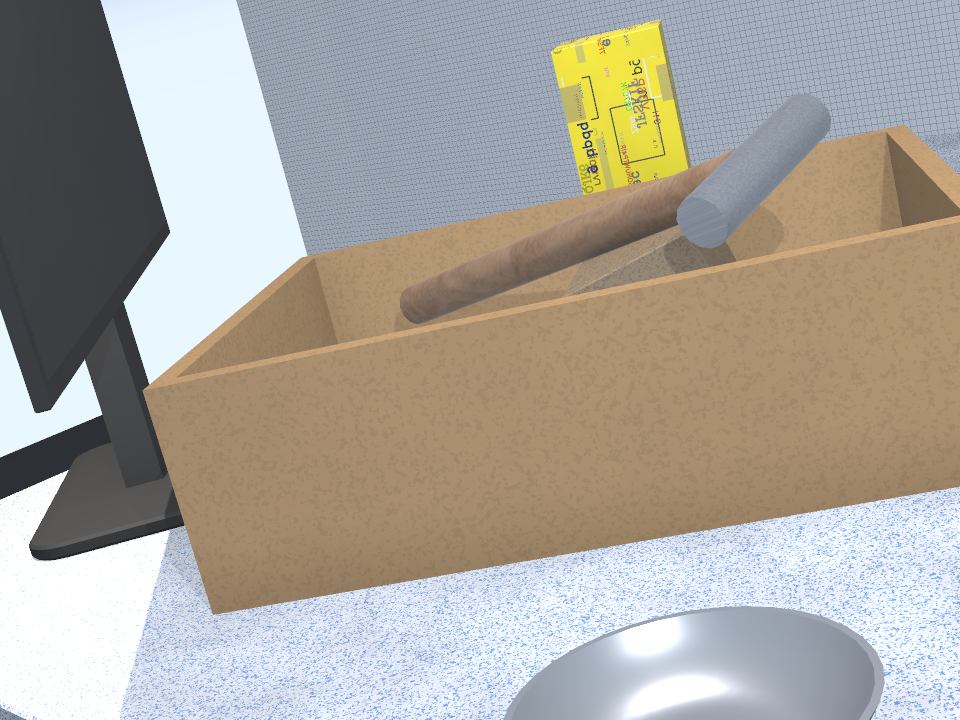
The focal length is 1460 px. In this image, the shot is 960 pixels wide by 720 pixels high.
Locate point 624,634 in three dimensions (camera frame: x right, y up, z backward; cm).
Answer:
(5.4, -10.2, -54.3)

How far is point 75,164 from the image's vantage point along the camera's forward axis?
0.887 metres

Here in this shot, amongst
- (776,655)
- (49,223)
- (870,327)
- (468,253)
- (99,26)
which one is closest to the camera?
(776,655)

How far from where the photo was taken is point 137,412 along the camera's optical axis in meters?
0.946

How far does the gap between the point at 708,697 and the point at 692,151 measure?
447.1 centimetres

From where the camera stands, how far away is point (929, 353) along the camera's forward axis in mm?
646

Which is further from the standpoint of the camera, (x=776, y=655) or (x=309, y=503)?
(x=309, y=503)

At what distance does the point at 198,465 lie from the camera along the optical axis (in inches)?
27.96

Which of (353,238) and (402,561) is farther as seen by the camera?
(353,238)

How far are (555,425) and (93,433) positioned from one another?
4672mm

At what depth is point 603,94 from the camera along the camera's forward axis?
3.142 feet

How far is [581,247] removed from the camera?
0.794 m

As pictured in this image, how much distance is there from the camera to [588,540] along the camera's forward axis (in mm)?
693

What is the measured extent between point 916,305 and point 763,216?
29.2cm

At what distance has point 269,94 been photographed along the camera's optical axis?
615.0 centimetres

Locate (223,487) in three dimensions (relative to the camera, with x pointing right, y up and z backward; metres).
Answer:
(-0.125, -0.062, -0.712)

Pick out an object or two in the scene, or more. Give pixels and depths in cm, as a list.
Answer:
- hammer [639, 214]: 75.6 cm

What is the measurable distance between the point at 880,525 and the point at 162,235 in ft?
2.360
